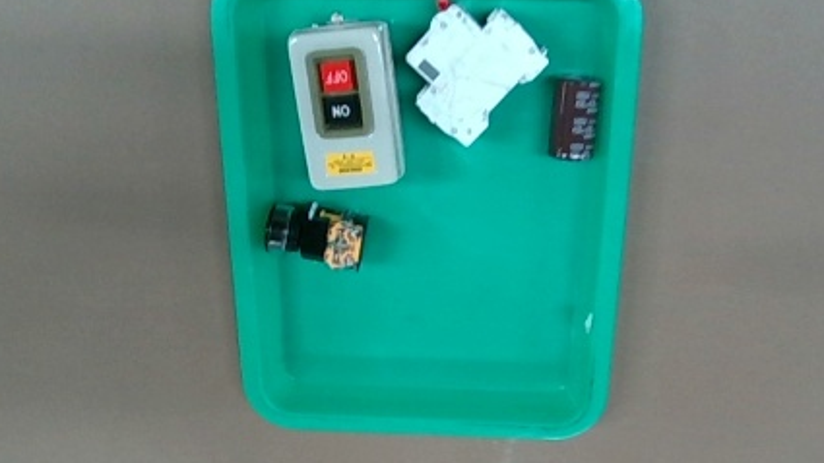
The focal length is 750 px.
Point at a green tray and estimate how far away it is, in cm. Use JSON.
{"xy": [470, 328], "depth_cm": 55.2}
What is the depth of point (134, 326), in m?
0.570
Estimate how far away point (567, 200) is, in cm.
51.4
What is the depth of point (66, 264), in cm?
55.5
